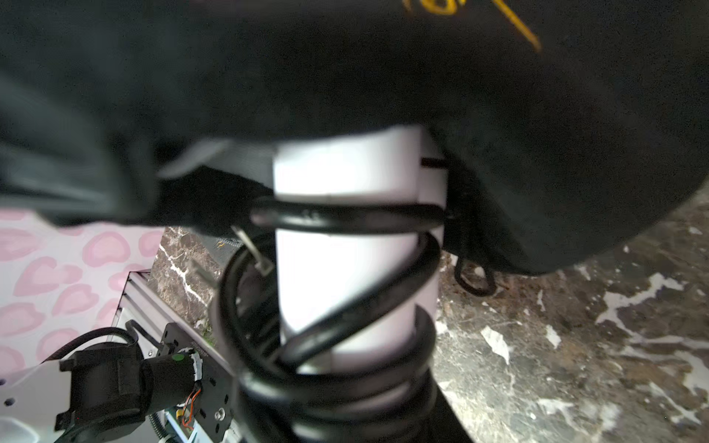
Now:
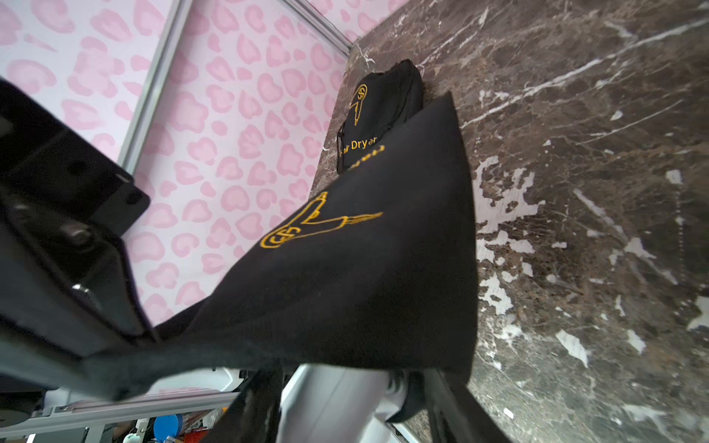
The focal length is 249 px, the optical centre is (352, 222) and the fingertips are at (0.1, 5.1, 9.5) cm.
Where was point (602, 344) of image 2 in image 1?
[523, 340]
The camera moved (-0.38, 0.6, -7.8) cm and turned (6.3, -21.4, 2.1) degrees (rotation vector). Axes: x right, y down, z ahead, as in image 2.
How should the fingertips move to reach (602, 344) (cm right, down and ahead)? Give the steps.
Same point in image 1: (523, 340)
Lens distortion: small
Corrected for the turn = (523, 340) rotated by (-6.3, 21.4, -2.1) degrees = (757, 435)
Disparity in x = 757 − 602 = 155 px
Pixels from centre = 757 − 352 = 405 px
Depth = (focal length × move right − pixels from centre × move ahead) ÷ disparity = (249 × (-0.38) − 405 × (-7.8)) ÷ 155 = (-94.62 − (-3159)) ÷ 155 = 3064.38 ÷ 155 = 19.8 cm
Right of the camera ≈ 20.0 cm
Down from the camera ≈ 9.1 cm
From the fingertips = (right, down, depth) − fingertips = (20.0, 9.1, 19.8) − (0.1, 5.1, 9.5) = (19.9, 4.0, 10.3) cm
Between the fingers? no
